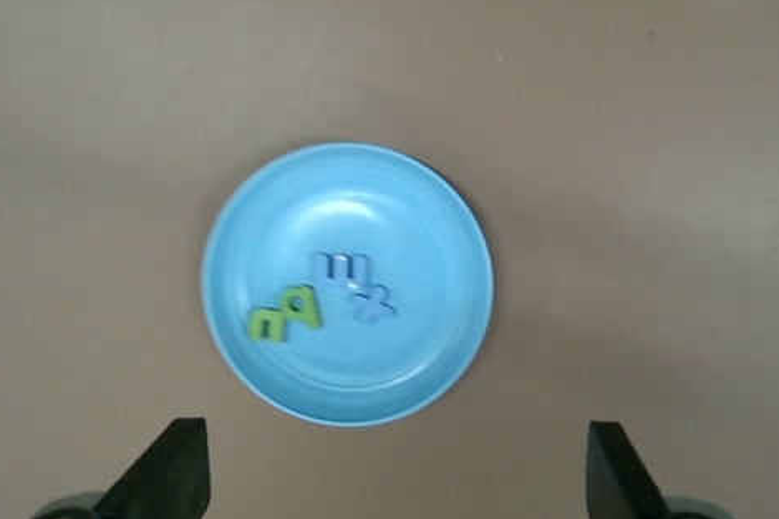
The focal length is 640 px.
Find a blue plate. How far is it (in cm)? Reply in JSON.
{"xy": [350, 286], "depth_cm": 46.1}
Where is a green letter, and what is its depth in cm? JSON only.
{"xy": [297, 299], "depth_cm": 46.5}
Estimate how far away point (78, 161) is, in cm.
45.6
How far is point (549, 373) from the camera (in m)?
0.481
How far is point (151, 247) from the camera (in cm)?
46.3
